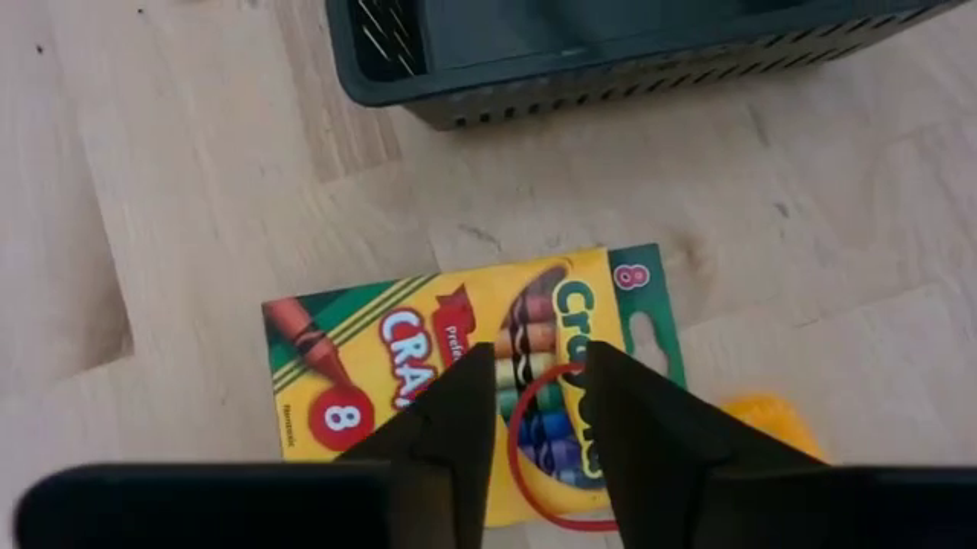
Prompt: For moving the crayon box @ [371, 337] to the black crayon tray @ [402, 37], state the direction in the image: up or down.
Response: Up.

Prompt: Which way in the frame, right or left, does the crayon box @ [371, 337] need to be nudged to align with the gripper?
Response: Right.

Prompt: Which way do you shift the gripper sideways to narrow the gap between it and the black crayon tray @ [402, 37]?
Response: Left.

